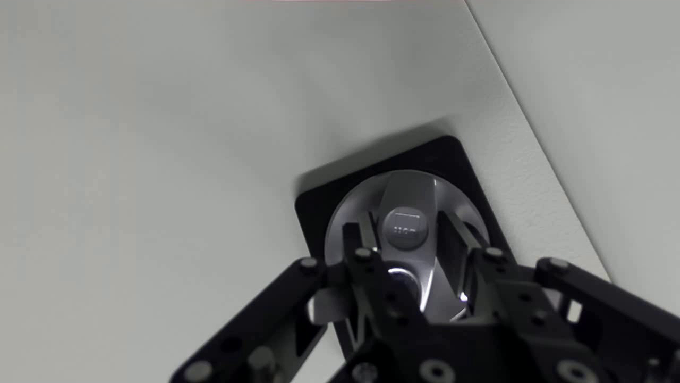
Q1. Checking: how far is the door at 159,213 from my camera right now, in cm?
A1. 20.0 centimeters

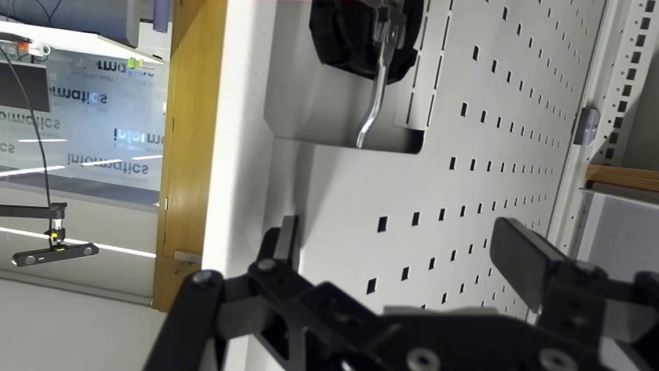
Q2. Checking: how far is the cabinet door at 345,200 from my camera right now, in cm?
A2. 18.1 centimeters

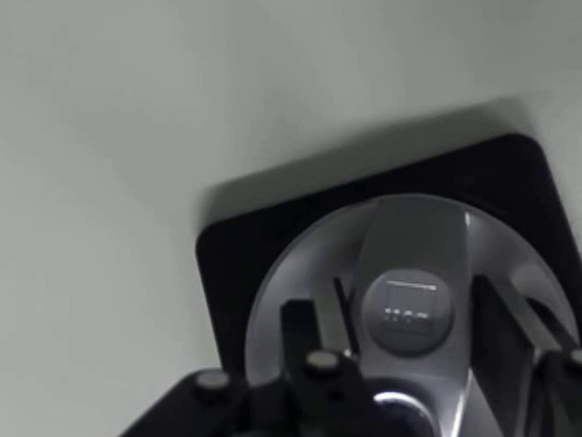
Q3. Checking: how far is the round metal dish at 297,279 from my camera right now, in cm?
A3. 17.2 centimeters

